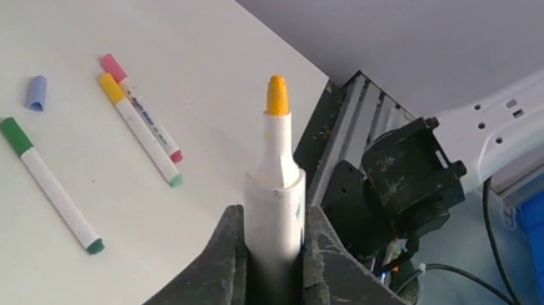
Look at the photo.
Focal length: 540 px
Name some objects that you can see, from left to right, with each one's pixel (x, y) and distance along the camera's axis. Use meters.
blue marker cap: [36, 89]; 0.436 m
pink marker: [109, 64]; 0.497 m

